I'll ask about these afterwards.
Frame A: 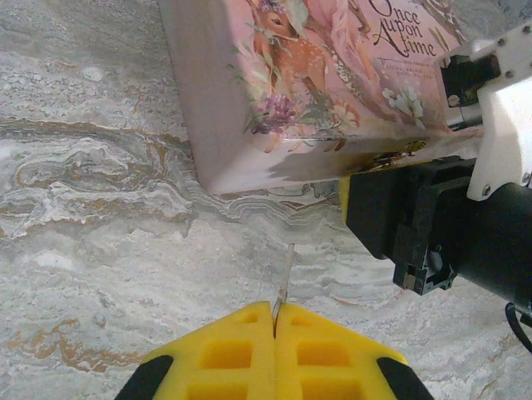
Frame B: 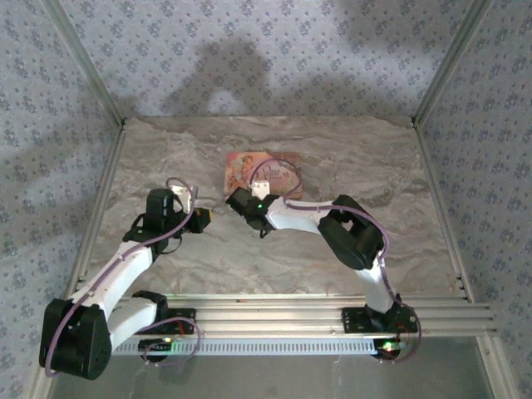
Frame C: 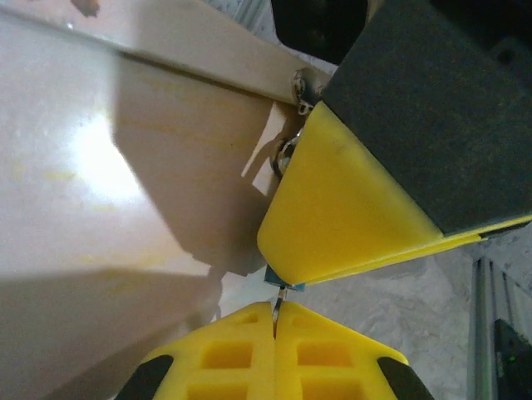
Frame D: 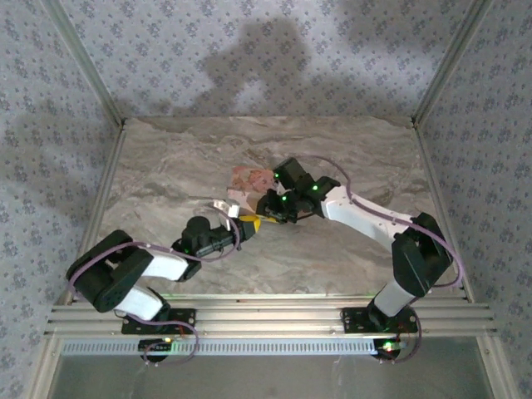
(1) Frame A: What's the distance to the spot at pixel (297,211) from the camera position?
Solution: Roughly 24.8 centimetres
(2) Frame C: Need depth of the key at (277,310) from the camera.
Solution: Roughly 8.5 centimetres
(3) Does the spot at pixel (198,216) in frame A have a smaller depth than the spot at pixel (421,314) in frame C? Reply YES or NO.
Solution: YES
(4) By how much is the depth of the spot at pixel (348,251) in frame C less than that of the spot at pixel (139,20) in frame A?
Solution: 16.3 centimetres
